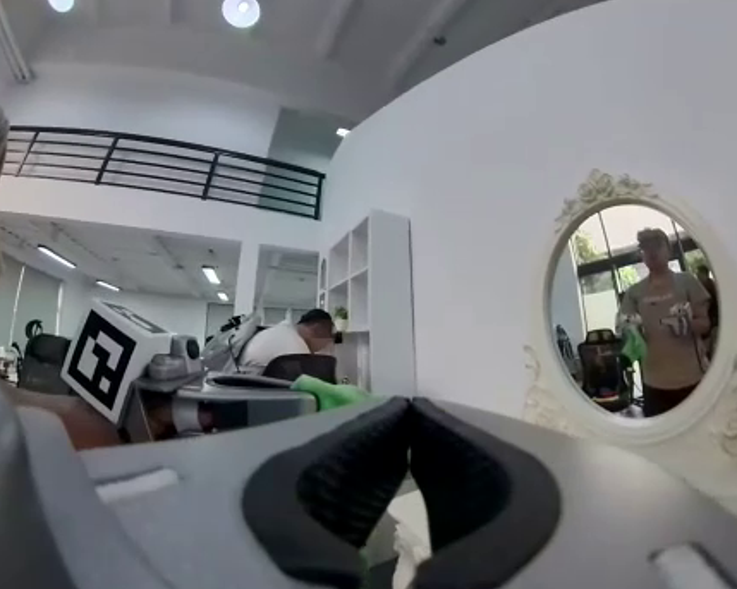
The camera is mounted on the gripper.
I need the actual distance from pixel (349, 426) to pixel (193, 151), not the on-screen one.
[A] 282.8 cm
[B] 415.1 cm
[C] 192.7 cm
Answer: [B] 415.1 cm
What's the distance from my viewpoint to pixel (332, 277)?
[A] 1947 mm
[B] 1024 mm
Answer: [A] 1947 mm
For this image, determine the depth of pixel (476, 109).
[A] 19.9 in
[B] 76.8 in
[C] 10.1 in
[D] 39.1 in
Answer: [D] 39.1 in
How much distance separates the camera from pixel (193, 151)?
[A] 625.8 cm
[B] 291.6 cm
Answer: [B] 291.6 cm
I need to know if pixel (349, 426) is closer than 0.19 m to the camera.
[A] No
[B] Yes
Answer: [B] Yes
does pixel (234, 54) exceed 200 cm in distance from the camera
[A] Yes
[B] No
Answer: [A] Yes
